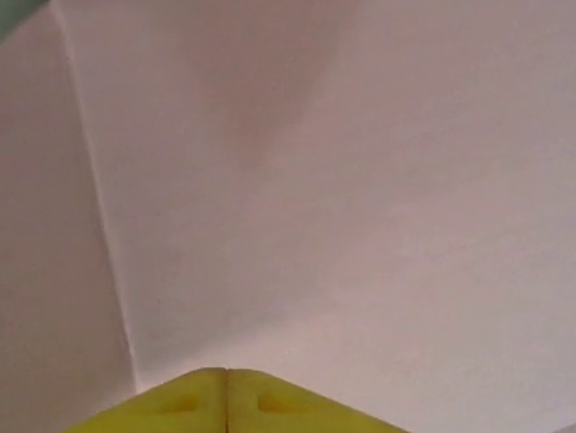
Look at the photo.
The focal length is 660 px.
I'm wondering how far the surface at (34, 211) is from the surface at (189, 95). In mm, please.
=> About 28 millimetres
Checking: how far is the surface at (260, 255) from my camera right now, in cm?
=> About 10.8 centimetres
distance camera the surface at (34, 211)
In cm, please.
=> About 9.2 centimetres
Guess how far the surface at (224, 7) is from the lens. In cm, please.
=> About 9.3 centimetres
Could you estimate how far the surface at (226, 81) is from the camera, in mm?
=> About 96 millimetres
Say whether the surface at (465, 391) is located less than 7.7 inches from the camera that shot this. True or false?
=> True
